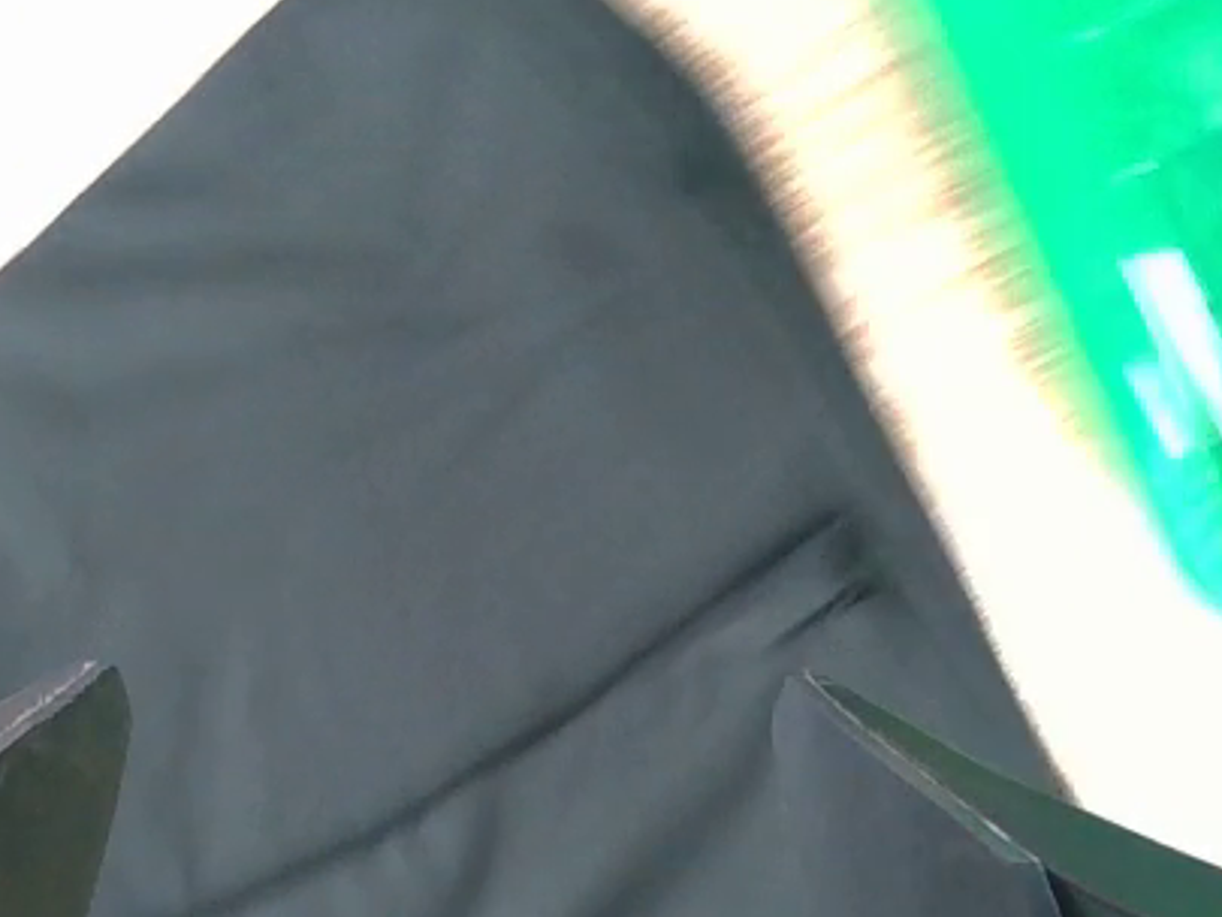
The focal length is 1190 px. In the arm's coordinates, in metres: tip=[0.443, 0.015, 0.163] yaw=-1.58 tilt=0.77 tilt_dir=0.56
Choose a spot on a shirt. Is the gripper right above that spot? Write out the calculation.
Shirt: pixel (399, 586)
Spot straight below the gripper: (743, 499)
Offset right in the image ≈ -0.092 m
Offset up in the image ≈ -0.034 m
Image right, in the arm's axes = (cos(yaw), sin(yaw)) = (cos(-1.58), sin(-1.58)) = (-0.009, -1.000)
Image up, in the arm's axes = (-sin(yaw), cos(yaw)) = (1.000, -0.009)
Move = offset right × image right + offset up × image up = -0.092 × (-0.009, -1.000) + (-0.034) × (1.000, -0.009) = (-0.033, 0.092) m
Goal = tip + move = (0.443, 0.015) + (-0.033, 0.092) = (0.410, 0.107) m
Distance to move = √((-0.033)² + 0.092²) = 0.098 m
Lined up (within 0.02 m)? 0.098 ≥ 0.02, so no
